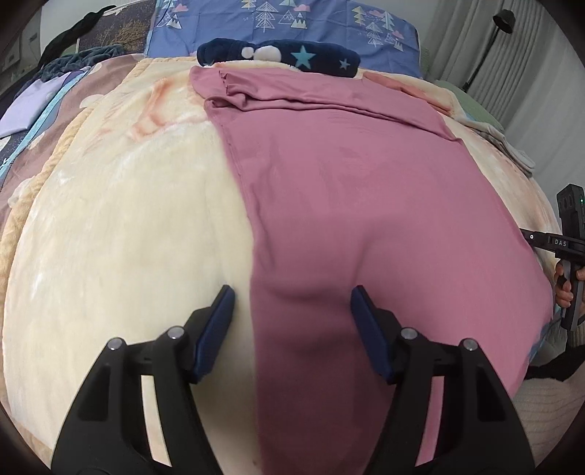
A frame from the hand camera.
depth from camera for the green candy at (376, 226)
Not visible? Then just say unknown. unknown
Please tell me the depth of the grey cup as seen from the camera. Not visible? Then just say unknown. unknown
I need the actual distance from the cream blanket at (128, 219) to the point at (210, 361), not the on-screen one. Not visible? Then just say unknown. 0.110 meters.
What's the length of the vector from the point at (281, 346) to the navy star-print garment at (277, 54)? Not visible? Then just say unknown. 0.512 meters.
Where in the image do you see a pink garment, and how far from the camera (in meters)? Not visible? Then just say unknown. (347, 175), 0.176 meters
